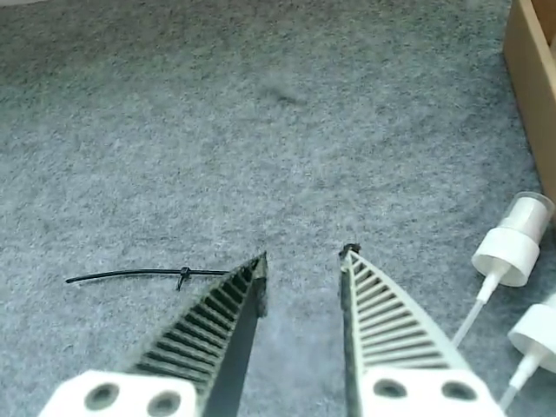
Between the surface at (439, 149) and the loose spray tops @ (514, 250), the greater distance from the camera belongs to the surface at (439, 149).
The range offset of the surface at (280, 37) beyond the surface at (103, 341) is 9.1cm.
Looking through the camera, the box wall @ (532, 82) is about 19.9cm away.
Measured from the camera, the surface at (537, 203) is 17.8cm away.
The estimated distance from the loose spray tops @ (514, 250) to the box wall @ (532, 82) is 9.2cm.
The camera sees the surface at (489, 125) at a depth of 22.3cm.
